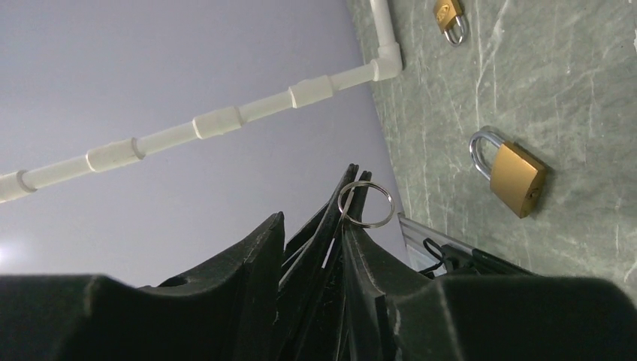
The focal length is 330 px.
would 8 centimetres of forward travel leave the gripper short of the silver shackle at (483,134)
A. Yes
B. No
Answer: A
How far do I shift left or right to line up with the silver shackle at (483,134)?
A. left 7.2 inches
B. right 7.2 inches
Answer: B
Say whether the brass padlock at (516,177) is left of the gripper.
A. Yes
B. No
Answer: B
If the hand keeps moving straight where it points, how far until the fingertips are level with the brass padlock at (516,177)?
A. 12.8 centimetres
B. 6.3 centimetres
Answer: A
